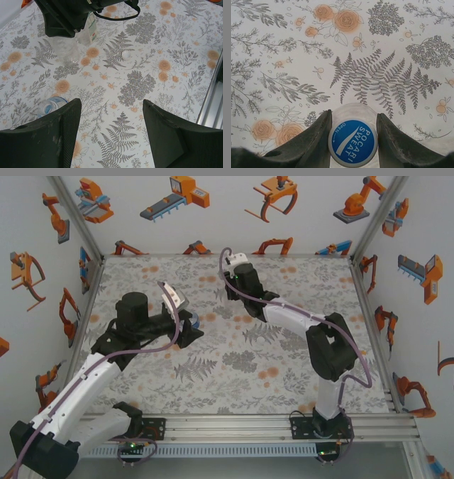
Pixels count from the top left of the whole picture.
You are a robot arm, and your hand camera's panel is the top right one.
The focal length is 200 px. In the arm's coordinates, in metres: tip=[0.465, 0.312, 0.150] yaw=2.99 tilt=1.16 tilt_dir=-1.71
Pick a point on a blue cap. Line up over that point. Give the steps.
Blue cap: at (353, 142)
Going straight down, the gripper lands at: (355, 117)
Offset right in the image ≈ 0.000 m
Offset up in the image ≈ -0.019 m
Image right, in the arm's axes = (cos(yaw), sin(yaw)) = (cos(2.99), sin(2.99)) = (-0.989, 0.151)
Image up, in the arm's axes = (-sin(yaw), cos(yaw)) = (-0.151, -0.989)
Move = offset right · image right + offset up · image up = 0.000 · (-0.989, 0.151) + (-0.019) · (-0.151, -0.989) = (0.003, 0.019) m
Target = tip + move = (0.465, 0.312) + (0.003, 0.019) = (0.468, 0.331) m
Distance to move = √(0.003² + 0.019²) = 0.019 m
Lined up before moving (within 0.02 m)? 0.019 < 0.02, so yes
